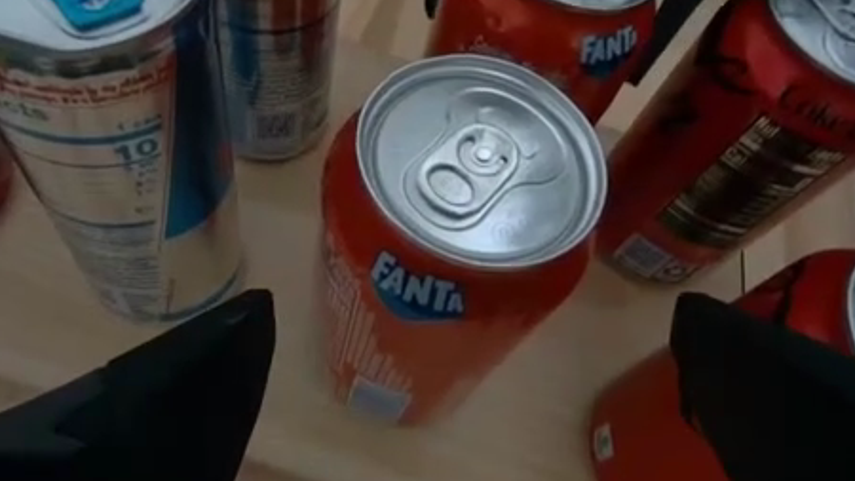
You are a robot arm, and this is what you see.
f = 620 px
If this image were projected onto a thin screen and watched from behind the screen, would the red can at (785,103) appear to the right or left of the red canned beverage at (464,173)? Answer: left
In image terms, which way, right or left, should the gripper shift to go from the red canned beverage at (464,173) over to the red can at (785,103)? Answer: right
